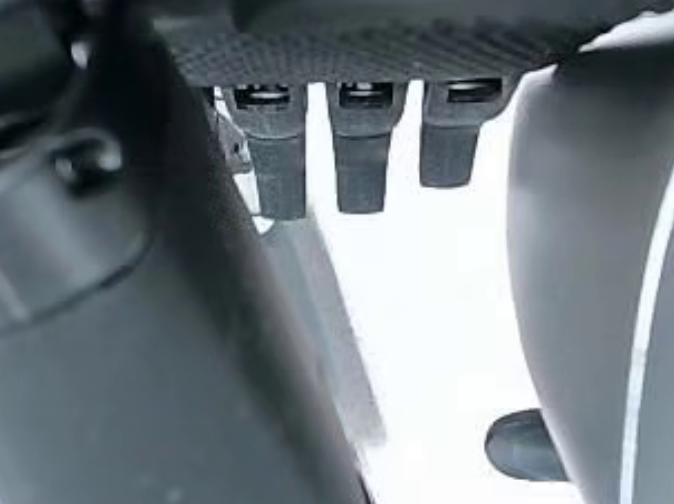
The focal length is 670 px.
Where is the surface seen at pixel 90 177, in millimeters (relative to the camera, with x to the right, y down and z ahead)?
(-23, -7, 60)

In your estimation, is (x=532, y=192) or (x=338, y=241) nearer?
(x=532, y=192)

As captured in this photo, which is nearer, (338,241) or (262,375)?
(262,375)

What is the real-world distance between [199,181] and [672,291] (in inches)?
2.43

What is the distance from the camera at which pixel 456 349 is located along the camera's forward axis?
62.0 centimetres

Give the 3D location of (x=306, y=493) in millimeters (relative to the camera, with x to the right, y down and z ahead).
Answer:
(-4, 30, 81)

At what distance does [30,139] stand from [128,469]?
37 mm

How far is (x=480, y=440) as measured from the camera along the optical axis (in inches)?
25.08

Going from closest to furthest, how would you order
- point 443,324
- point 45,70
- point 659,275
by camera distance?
point 45,70, point 659,275, point 443,324

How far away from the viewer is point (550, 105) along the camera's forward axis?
96 mm

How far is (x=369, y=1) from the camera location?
6.7 cm

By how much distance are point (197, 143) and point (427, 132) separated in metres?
0.079

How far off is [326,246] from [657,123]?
54.4 cm

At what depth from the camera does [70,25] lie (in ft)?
0.195

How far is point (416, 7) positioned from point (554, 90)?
0.034m

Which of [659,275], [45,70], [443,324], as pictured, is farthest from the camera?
[443,324]

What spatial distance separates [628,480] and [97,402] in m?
0.075

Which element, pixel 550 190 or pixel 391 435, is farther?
pixel 391 435

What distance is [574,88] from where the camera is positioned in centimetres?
9.3

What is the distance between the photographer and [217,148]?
0.076 metres

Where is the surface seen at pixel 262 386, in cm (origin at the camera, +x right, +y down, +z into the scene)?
(-0.9, 1.5, 7.6)

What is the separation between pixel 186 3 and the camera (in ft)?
0.216

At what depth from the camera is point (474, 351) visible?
2.019 ft
